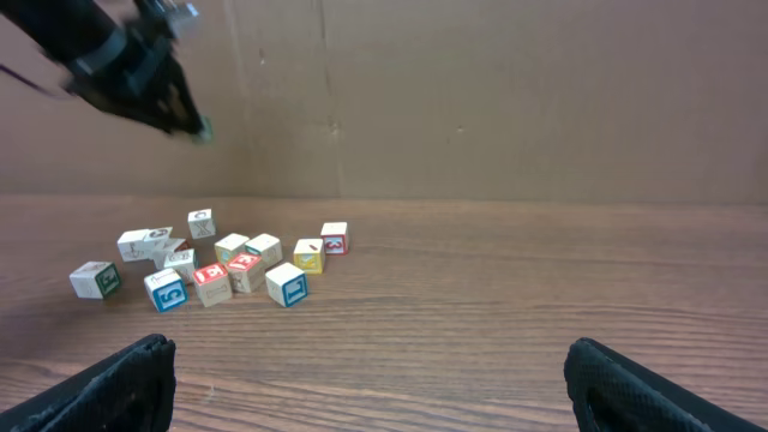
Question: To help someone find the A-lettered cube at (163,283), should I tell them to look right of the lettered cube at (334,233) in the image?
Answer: no

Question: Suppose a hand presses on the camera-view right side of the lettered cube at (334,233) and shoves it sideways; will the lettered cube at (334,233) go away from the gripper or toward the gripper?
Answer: away from the gripper

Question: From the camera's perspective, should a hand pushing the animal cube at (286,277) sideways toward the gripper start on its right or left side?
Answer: left

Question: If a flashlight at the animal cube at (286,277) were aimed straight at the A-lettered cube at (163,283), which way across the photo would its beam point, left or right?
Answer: left

